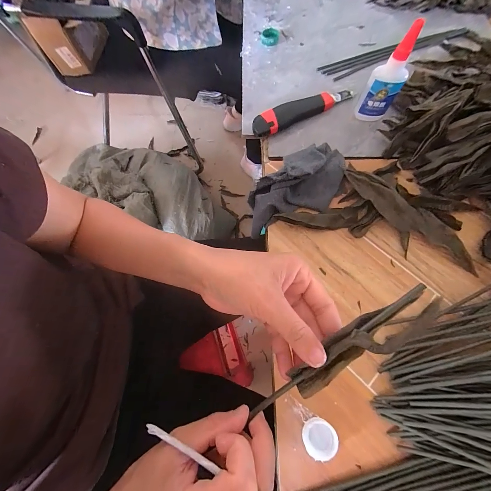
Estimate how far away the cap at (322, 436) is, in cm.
24.8
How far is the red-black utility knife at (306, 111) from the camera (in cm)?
39.5
